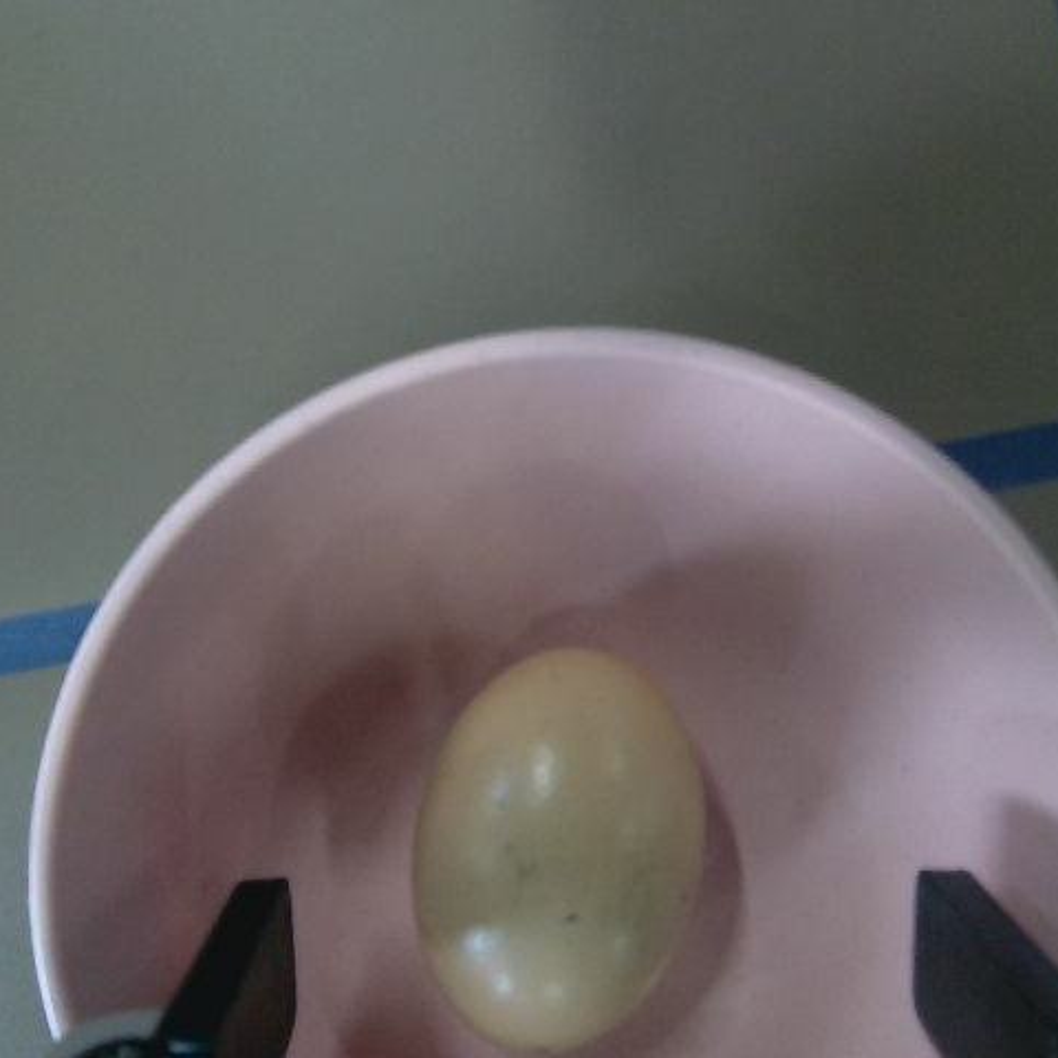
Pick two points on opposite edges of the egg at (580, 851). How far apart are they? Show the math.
Real size ~ 4.4 cm
Opposite edges: (415, 838), (703, 862)
Apparent size = sqrt((703 - 415)**2 + (862 - 838)**2) = 289 px
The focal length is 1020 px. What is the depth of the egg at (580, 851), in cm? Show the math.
Distance = focal length * real size / apparent size = 1020 * 4.4 / 289 = 15.5 cm
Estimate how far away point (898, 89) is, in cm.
17.5
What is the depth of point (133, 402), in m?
0.180
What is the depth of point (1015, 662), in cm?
12.9
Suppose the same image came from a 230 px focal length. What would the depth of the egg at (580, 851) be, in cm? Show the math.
Distance = focal length * real size / apparent size = 230 * 4.4 / 289 = 3.5 cm
